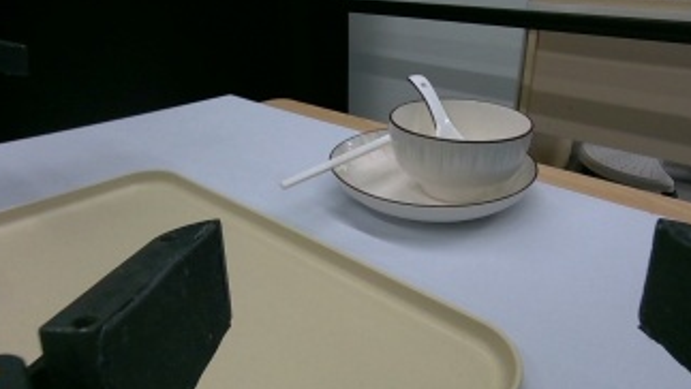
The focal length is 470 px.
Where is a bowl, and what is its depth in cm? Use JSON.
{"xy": [456, 167], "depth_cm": 33.9}
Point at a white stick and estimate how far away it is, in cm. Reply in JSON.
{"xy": [377, 142], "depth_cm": 43.4}
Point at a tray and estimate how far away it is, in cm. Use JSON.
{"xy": [360, 375], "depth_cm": 22.8}
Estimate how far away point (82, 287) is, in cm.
28.5
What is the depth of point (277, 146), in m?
0.522
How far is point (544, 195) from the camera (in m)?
0.418
